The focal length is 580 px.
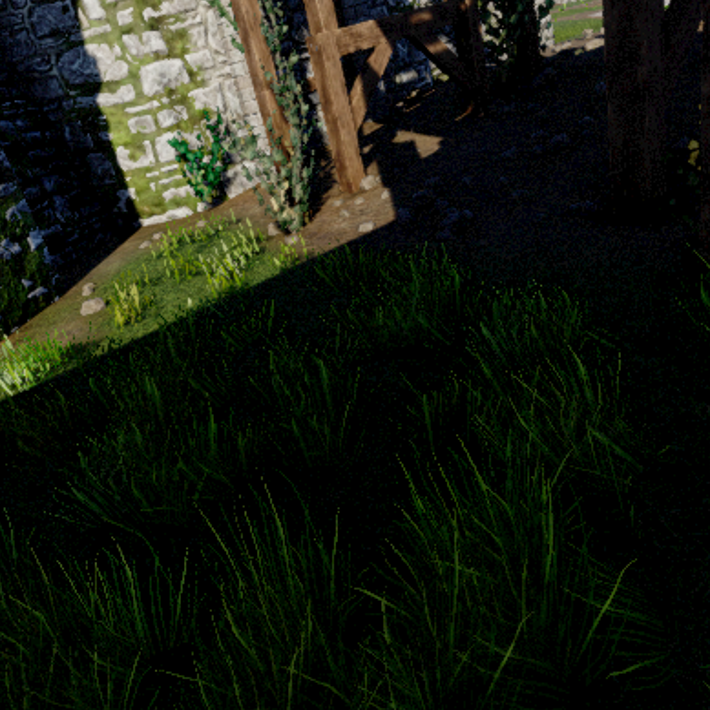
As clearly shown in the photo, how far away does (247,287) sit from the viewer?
23.2 feet

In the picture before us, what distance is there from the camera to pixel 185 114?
1087cm

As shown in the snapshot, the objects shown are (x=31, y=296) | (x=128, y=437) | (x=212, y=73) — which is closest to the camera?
(x=128, y=437)

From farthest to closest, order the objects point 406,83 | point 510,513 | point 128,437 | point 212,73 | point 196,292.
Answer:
point 406,83 > point 212,73 > point 196,292 > point 128,437 > point 510,513

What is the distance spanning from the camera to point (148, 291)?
25.6ft

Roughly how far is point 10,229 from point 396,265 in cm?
547

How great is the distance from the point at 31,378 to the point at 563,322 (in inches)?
202

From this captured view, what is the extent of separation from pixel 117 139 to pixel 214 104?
80.4 inches

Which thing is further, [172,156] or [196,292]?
[172,156]

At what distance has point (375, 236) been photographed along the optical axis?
303 inches

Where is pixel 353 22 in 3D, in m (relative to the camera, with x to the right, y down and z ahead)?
(-0.06, -7.18, 12.01)

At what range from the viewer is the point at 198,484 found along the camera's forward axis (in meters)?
3.75

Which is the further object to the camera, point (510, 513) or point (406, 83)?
point (406, 83)

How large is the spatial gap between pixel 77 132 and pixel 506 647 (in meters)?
12.0

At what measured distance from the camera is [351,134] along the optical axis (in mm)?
9366

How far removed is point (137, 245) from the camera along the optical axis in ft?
33.9

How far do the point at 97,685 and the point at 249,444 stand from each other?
5.54 ft

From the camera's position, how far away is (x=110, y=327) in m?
6.87

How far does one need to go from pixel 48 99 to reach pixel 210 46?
337cm

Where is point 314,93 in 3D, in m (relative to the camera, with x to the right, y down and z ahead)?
(-0.90, -5.74, 12.28)

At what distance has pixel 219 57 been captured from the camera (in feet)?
35.9

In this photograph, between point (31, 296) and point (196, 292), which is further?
point (31, 296)

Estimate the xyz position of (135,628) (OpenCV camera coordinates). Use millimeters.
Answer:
(-1032, 1263, 2776)
